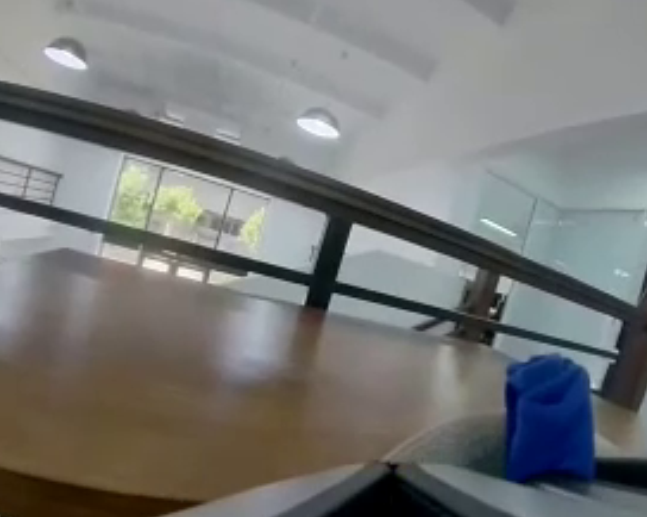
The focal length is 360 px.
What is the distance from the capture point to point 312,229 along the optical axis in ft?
23.153

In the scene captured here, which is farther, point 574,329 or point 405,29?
point 405,29

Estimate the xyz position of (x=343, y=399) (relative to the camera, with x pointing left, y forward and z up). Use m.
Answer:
(-0.016, 0.303, -0.124)

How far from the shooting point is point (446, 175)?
3786mm

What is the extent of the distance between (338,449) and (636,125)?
8.203 ft

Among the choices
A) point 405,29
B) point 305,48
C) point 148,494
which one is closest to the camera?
point 148,494

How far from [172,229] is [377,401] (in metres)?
7.416

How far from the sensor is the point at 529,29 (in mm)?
2641

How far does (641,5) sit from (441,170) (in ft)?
8.275

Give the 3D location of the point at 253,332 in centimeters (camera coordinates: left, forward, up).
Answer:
(9.1, 45.4, -9.3)

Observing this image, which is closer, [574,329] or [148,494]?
[148,494]

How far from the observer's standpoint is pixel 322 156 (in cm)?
690.6

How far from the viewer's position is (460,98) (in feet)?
11.434

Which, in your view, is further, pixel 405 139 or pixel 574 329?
pixel 405 139

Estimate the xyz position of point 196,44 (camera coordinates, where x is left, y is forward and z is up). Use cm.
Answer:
(186.7, 478.1, 305.5)

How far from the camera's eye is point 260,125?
6.474m

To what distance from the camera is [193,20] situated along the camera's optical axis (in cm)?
435.5

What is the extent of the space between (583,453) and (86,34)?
700.5 cm

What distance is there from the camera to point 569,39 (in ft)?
7.050

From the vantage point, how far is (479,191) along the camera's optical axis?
3.613m

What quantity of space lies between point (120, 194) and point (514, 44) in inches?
277.76

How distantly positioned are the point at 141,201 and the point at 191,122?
191.9 cm

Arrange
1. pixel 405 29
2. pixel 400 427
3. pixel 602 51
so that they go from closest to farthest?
pixel 400 427, pixel 602 51, pixel 405 29
